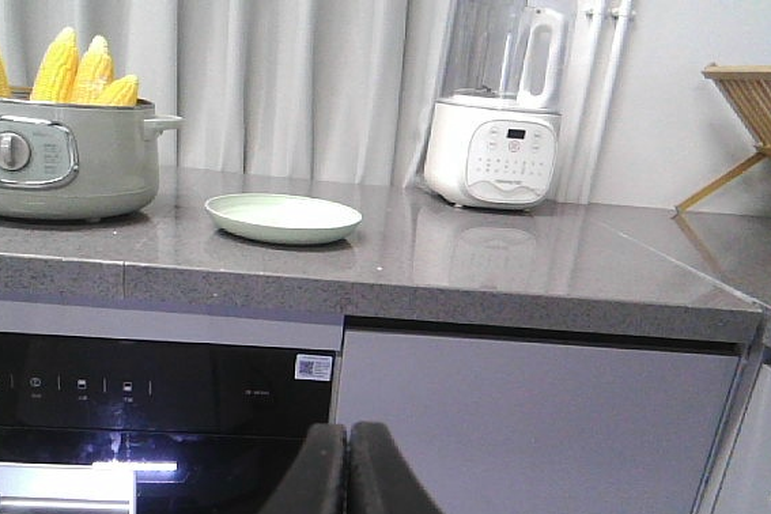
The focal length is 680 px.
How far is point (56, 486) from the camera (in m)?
0.770
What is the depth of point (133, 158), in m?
0.796
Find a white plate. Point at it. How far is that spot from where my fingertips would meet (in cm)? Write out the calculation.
Where the fingertips would meet: at (351, 473), depth ≈ 12.0 cm
White plate: at (333, 225), depth ≈ 86.4 cm
Ahead = object depth - fingertip depth = 86.4 - 12.0 = 74.4 cm
Right of the fingertips ≈ -2.2 cm
Down from the fingertips ≈ -13.2 cm
Straight-line distance = √(ahead² + right² + down²) = √(74.4² + (-2.2)² + (-13.2)²) = 75.6 cm
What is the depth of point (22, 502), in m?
0.773
